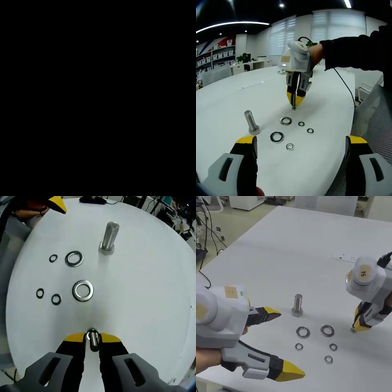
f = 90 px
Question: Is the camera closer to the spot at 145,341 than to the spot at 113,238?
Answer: No

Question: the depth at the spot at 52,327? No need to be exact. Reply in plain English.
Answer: 13 cm, roughly.

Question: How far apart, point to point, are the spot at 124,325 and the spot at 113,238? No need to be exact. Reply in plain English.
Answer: I'd say 15 cm.

